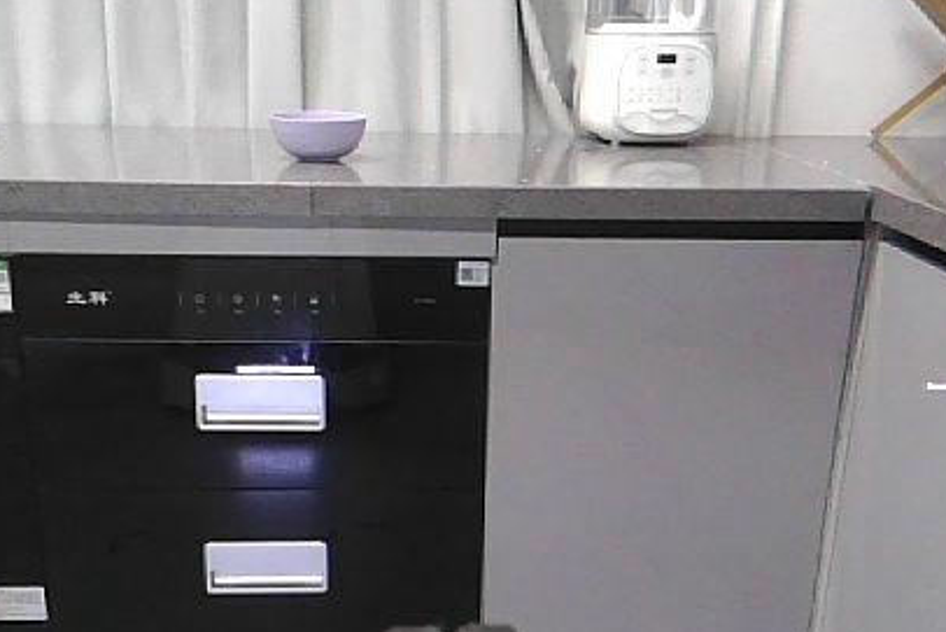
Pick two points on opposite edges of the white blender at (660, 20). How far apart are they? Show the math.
Actual size ≈ 18.0 cm
Edges: (587, 17), (713, 23)
Size in pixels = √((713 − 587)² + (23 − 17)²) = 126 px
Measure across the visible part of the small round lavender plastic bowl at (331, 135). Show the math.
Actual size ≈ 11.2 cm
Edges: (276, 135), (362, 135)
Size in pixels = 362 − 276 = 86 px
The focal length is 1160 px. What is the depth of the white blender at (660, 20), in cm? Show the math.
Depth = focal length × actual size / size in pixels = 1160 × 18.0 / 126 = 165.7 cm
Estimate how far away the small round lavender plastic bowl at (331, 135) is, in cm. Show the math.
Depth = focal length × actual size / size in pixels = 1160 × 11.2 / 86 = 151.1 cm
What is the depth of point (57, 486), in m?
1.506
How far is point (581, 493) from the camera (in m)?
1.462
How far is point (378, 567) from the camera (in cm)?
158.5
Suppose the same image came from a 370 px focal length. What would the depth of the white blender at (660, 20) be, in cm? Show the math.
Depth = focal length × actual size / size in pixels = 370 × 18.0 / 126 = 52.9 cm
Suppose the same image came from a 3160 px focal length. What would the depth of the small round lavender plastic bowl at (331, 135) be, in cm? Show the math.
Depth = focal length × actual size / size in pixels = 3160 × 11.2 / 86 = 411.5 cm
